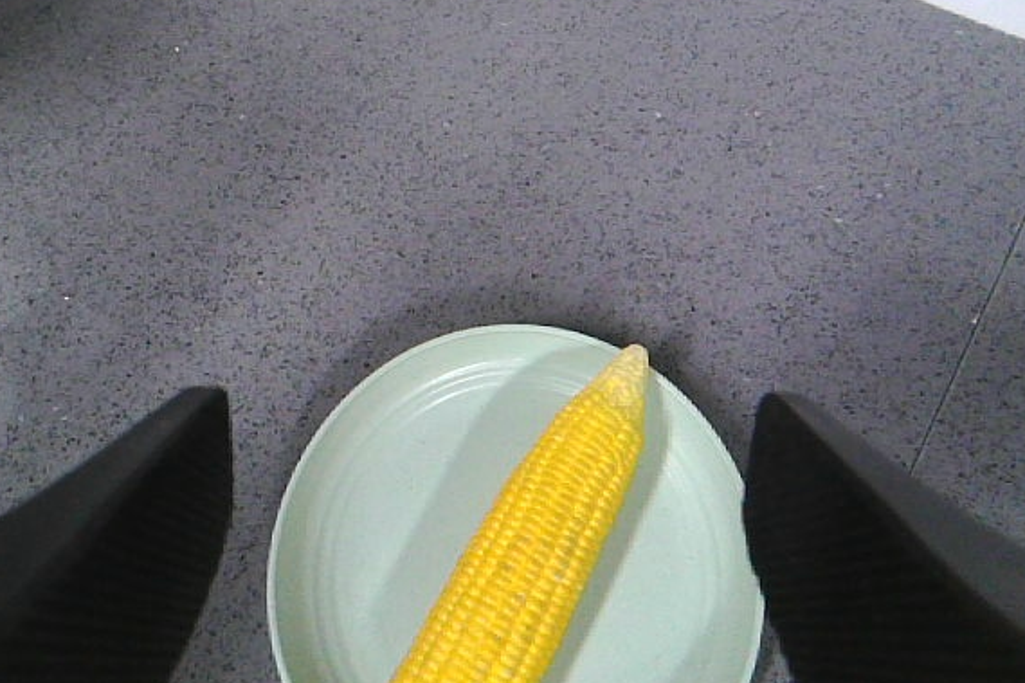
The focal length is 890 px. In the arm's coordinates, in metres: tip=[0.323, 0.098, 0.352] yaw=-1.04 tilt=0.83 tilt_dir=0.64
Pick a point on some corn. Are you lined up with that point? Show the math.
Corn: pixel (490, 635)
Spot straight below the gripper: (560, 593)
Error right in the image ≈ -0.025 m
Error up in the image ≈ -0.014 m
Image right, in the arm's axes = (cos(yaw), sin(yaw)) = (cos(-1.04), sin(-1.04)) = (0.506, -0.862)
Image up, in the arm's axes = (-sin(yaw), cos(yaw)) = (0.862, 0.506)
Move = error right × image right + error up × image up = -0.025 × (0.506, -0.862) + (-0.014) × (0.862, 0.506) = (-0.025, 0.014) m
Goal = tip + move = (0.323, 0.098) + (-0.025, 0.014) = (0.298, 0.112) m
Distance to move = √((-0.025)² + 0.014²) = 0.029 m
Lined up (within 0.02 m)? 0.029 ≥ 0.02, so no
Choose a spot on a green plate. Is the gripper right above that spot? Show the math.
Green plate: pixel (399, 476)
Spot straight below the gripper: (560, 593)
Error right in the image ≈ -0.070 m
Error up in the image ≈ 0.049 m
Image right, in the arm's axes = (cos(yaw), sin(yaw)) = (cos(-1.04), sin(-1.04)) = (0.506, -0.862)
Image up, in the arm's axes = (-sin(yaw), cos(yaw)) = (0.862, 0.506)
Move = error right × image right + error up × image up = -0.070 × (0.506, -0.862) + 0.049 × (0.862, 0.506) = (0.007, 0.085) m
Goal = tip + move = (0.323, 0.098) + (0.007, 0.085) = (0.330, 0.183) m
Distance to move = √(0.007² + 0.085²) = 0.085 m
Lined up (within 0.02 m)? 0.085 ≥ 0.02, so no
